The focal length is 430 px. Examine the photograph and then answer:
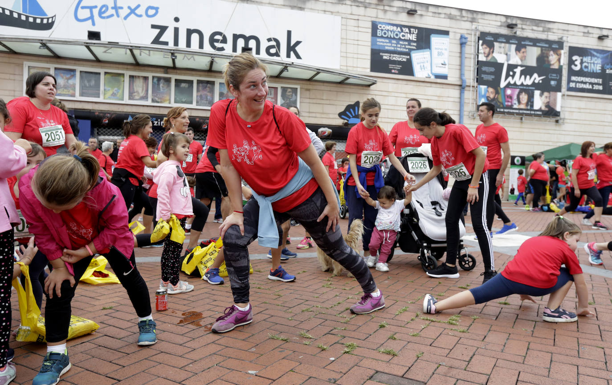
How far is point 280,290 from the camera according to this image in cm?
445

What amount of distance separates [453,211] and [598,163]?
6399 mm

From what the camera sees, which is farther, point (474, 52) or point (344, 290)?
point (474, 52)

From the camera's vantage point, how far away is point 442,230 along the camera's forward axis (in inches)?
211

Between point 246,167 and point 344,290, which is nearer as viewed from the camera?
point 246,167

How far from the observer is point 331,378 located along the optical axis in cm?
249

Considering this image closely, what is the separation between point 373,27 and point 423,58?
2756 millimetres

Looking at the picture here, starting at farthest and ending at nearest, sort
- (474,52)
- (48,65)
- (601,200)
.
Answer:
(474,52) > (48,65) > (601,200)

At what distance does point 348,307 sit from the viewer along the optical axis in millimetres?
3871

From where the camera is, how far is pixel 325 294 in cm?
432

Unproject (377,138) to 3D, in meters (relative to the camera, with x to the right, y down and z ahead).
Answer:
(0.86, -0.65, 5.28)

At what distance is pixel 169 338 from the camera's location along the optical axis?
3090mm

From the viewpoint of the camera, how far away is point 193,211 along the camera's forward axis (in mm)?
5039

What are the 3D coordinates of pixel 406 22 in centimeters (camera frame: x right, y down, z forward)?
(455, -771, 1958)

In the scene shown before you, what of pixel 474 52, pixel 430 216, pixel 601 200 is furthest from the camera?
pixel 474 52

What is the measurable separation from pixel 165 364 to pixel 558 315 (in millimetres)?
3025

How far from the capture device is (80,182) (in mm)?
2254

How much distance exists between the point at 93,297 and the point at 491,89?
20889 mm

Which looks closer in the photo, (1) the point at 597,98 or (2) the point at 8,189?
(2) the point at 8,189

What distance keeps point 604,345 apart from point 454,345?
107cm

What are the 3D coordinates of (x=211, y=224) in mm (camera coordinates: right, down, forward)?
(-2188, 736, 10031)

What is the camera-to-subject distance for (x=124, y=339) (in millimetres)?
3068

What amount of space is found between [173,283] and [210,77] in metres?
14.7
